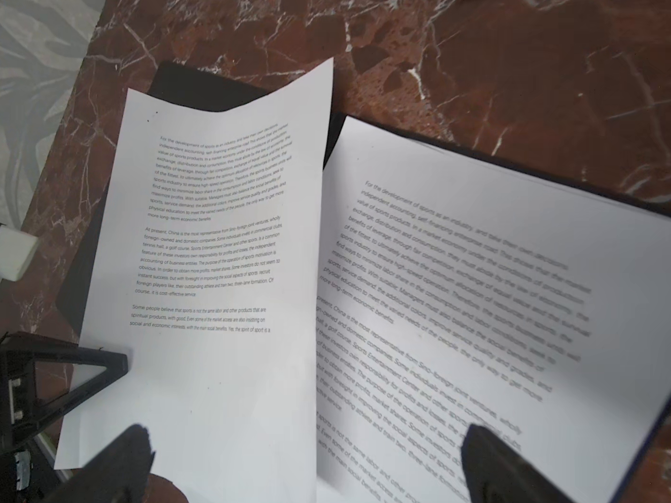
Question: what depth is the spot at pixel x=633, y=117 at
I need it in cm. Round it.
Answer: Maybe 19 cm.

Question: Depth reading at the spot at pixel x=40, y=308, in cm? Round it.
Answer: Around 37 cm.

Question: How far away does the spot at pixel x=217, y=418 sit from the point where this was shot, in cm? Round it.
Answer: Roughly 23 cm.

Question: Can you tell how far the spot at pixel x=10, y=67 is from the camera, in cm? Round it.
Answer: I'd say 44 cm.

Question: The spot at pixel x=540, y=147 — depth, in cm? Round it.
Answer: Close to 20 cm.

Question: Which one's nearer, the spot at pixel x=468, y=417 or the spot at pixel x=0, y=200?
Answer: The spot at pixel x=468, y=417 is in front.

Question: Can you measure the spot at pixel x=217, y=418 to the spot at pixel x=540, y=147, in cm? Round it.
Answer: Somewhere around 27 cm.

